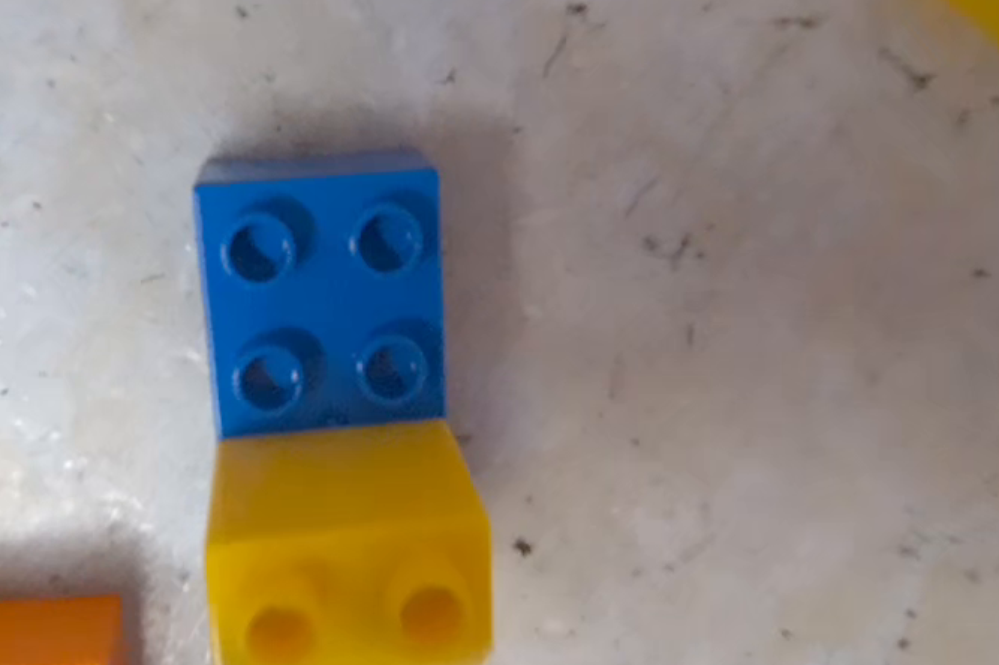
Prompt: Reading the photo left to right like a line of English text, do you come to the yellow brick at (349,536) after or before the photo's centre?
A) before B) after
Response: A

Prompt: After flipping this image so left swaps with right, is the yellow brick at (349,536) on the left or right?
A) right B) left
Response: A

